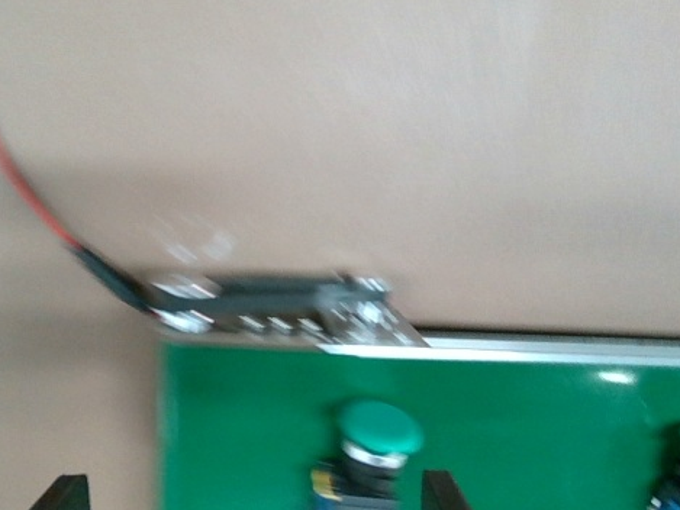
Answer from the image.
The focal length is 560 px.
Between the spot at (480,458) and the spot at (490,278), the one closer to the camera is the spot at (480,458).
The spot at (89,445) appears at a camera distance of 0.338 m.
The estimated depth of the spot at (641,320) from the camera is 0.397 m.
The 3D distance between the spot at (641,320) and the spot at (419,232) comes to 0.174 m.
